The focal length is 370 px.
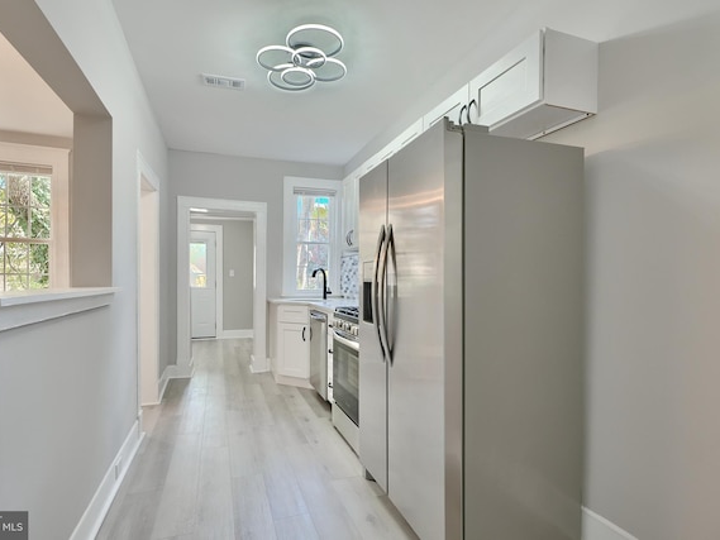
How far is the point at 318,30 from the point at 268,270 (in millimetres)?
2976

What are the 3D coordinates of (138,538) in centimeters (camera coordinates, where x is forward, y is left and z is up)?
(168, 104, -125)

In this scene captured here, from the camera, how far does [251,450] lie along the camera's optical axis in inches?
100

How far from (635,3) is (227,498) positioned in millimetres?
3023

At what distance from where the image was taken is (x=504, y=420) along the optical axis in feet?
4.95

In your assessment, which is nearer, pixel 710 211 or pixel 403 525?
pixel 710 211

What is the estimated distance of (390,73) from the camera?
2.68 meters

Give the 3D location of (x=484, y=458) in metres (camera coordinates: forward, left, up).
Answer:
(1.47, -0.48, -0.74)

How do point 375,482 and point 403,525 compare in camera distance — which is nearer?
point 403,525

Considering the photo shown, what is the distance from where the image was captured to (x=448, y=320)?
146 centimetres

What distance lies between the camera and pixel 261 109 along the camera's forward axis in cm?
322

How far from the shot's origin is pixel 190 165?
4.32 meters

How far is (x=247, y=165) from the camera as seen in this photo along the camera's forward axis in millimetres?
4567

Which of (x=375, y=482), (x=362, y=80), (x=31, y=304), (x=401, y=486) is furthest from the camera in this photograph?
(x=362, y=80)

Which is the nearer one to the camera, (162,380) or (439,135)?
(439,135)

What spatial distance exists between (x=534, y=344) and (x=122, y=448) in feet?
7.96

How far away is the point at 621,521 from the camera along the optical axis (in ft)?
5.13

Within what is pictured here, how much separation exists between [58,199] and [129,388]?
2.36m

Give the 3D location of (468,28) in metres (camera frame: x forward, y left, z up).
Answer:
(2.19, -0.63, 1.42)

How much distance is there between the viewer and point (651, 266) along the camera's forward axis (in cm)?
148

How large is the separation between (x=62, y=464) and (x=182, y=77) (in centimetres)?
256

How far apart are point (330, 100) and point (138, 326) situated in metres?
2.36

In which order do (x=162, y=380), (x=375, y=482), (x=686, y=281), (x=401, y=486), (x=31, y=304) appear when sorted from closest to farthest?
(x=31, y=304), (x=686, y=281), (x=401, y=486), (x=375, y=482), (x=162, y=380)
